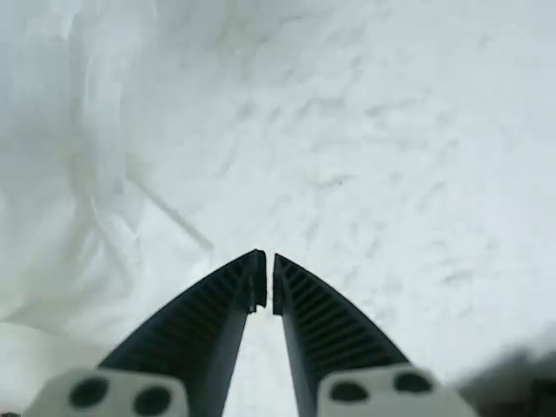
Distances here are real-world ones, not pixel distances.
| spatial distance the spot at (x=115, y=20) to the spot at (x=116, y=331) | 17 cm |
| depth reading for the spot at (x=5, y=344) | 22 cm |
| range to the spot at (x=64, y=205) | 21 cm |
| nearest to cam (the spot at (x=57, y=146)|the spot at (x=411, y=220)) | The spot at (x=57, y=146) |
